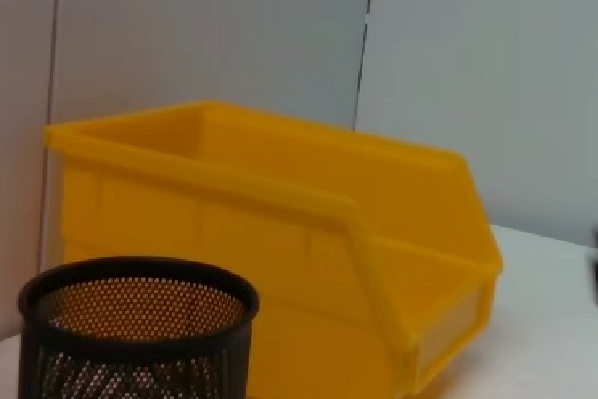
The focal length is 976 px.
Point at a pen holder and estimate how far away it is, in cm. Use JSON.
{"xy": [132, 362], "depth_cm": 31.6}
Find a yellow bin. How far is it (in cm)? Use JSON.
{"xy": [261, 259], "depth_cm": 47.5}
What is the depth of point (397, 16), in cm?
89.6
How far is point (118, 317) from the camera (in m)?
0.387
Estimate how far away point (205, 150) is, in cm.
62.4
